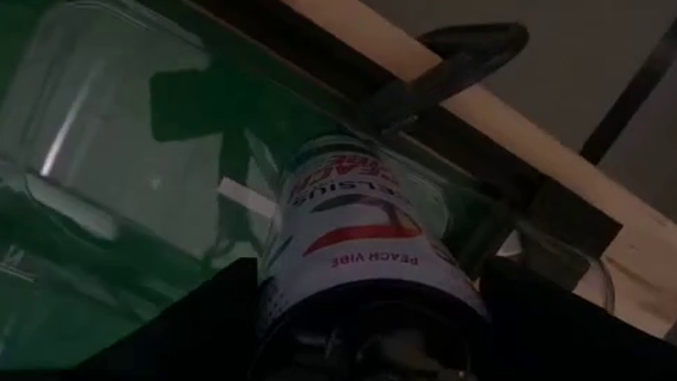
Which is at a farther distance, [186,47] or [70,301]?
[70,301]

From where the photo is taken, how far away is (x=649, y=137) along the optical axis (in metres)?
1.17

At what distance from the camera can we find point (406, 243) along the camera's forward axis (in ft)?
0.28

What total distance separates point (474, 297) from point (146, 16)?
188mm

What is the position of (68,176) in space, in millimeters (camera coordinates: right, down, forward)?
(-131, -7, 214)

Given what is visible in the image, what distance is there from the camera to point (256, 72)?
215mm

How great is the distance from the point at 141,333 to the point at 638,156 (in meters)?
1.36

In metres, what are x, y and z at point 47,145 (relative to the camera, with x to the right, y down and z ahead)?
(-0.138, -0.021, 0.208)

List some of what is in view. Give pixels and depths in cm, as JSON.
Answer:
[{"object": "pale peach-labelled can", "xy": [356, 245], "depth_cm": 8.5}]

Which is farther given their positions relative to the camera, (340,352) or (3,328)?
(3,328)

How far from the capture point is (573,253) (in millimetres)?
260

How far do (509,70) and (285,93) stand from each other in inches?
37.49

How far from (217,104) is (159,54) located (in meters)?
0.03

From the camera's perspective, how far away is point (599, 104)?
3.659 ft

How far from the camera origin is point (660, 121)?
1160 mm

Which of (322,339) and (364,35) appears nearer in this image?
(322,339)

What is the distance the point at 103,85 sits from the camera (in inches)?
8.07

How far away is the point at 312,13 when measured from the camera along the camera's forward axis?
210mm
